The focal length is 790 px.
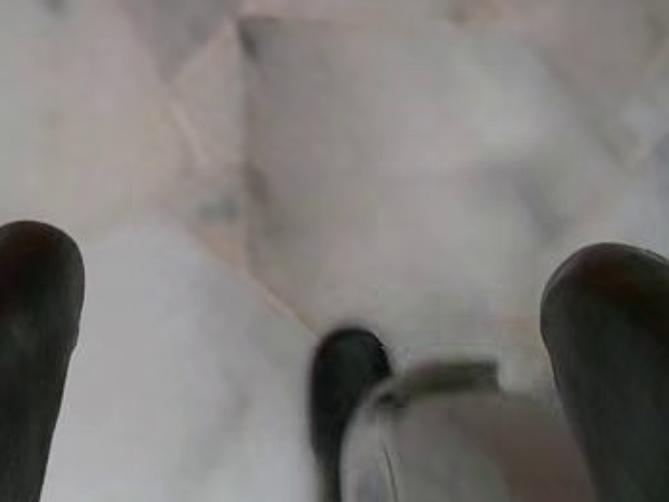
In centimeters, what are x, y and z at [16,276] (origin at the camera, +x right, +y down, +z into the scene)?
(-3.5, 0.3, 8.4)

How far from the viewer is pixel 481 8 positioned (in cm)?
67.2

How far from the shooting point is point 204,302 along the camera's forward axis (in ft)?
2.054

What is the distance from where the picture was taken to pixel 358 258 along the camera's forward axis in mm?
649

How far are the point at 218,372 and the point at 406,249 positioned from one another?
0.185 m

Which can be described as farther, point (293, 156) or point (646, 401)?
point (293, 156)

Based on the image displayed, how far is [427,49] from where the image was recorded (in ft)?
2.175

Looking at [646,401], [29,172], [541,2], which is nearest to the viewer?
[646,401]

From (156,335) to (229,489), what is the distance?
0.137m

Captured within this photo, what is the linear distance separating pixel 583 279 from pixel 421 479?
0.151 metres

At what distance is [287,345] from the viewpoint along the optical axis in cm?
63.7

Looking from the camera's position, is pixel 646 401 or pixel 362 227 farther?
pixel 362 227

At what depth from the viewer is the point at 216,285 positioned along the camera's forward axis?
62.8 centimetres

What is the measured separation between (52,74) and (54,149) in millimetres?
60

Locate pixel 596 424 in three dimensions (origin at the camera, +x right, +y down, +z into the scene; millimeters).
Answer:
(30, 20, 92)

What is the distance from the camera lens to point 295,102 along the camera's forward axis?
25.28 inches

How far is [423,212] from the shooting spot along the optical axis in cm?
65.9

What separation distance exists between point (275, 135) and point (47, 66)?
0.629ft

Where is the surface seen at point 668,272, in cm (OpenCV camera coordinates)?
(3.9, 0.3, 9.7)

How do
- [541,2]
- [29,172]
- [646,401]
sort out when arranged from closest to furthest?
1. [646,401]
2. [29,172]
3. [541,2]

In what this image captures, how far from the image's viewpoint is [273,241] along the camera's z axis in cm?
63.7

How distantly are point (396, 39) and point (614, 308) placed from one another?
0.596 m
